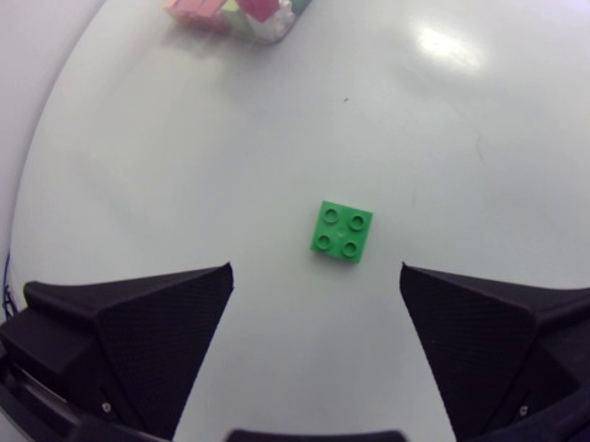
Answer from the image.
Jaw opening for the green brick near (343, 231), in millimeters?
Roughly 30 millimeters.
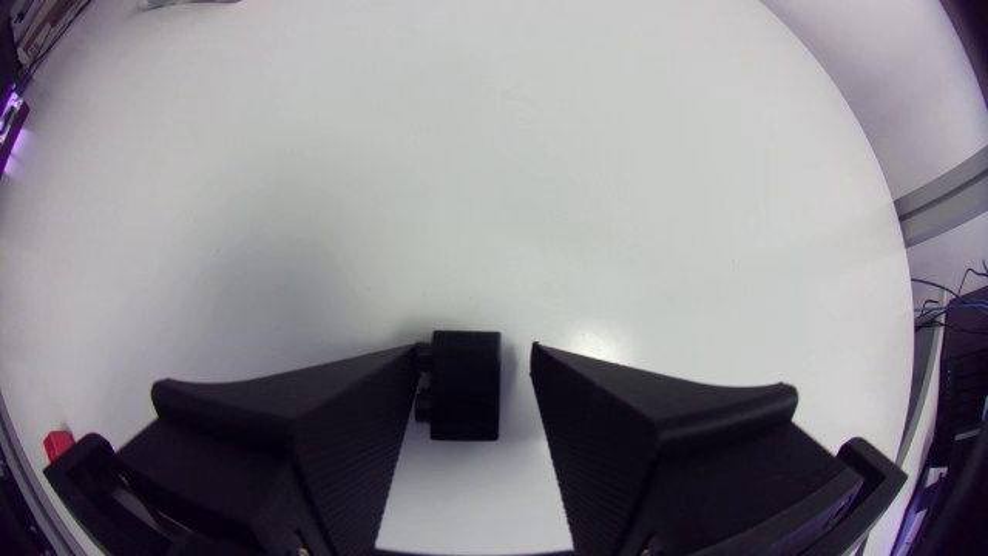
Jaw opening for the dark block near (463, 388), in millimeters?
Roughly 22 millimeters.
